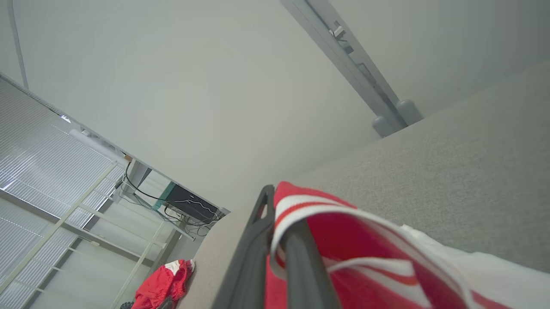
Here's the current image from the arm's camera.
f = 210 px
Q: What's farther from the viewpoint: the spot at (85, 108) or the spot at (249, 62)? Reply in plain English.
A: I think the spot at (85, 108).
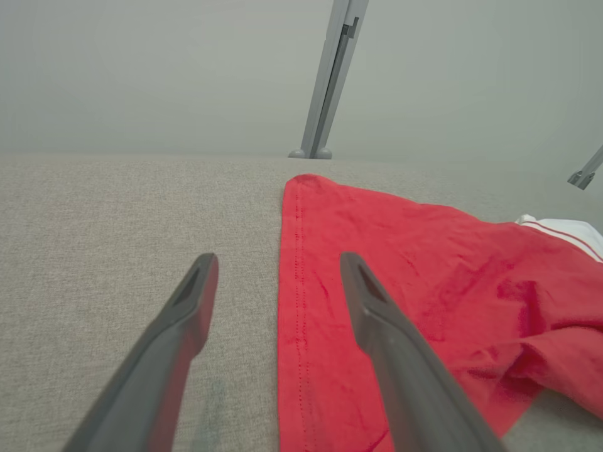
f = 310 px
Q: What's farther from the viewpoint: the spot at (553, 73) or the spot at (216, 63)? Reply in plain English.
A: I think the spot at (553, 73).
